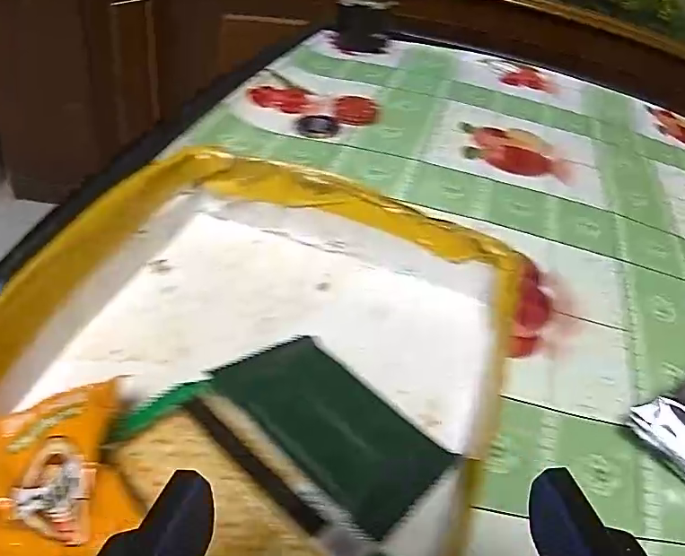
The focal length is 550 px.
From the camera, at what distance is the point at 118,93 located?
1.367 m

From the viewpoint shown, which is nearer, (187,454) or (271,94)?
(187,454)

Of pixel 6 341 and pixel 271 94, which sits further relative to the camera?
pixel 271 94

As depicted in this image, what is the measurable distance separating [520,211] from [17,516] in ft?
1.088

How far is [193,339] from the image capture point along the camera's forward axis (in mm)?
246

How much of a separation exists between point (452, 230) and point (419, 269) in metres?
0.028

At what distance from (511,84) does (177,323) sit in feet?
1.486

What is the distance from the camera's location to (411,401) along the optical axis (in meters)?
0.230

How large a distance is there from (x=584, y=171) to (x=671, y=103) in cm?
98.9

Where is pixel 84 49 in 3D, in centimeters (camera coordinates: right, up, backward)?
(-66.4, 60.1, -123.7)

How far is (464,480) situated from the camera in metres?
0.184

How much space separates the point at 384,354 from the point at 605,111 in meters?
0.445

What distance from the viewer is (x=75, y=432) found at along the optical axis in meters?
0.167

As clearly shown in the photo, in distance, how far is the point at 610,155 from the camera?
449 millimetres

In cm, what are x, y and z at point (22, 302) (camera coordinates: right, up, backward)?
(-13.4, -0.7, -20.4)

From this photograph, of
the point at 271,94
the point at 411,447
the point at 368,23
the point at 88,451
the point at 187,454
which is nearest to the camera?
the point at 88,451

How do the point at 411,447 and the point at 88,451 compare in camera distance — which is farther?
the point at 411,447

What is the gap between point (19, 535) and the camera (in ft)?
0.473

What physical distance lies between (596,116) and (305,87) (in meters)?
0.298

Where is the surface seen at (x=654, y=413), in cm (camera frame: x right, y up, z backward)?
(13.8, -5.8, -21.2)

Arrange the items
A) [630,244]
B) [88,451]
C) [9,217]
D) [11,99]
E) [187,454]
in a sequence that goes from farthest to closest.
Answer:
1. [9,217]
2. [11,99]
3. [630,244]
4. [187,454]
5. [88,451]

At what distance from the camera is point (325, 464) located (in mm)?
190

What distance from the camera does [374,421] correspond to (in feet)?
0.702
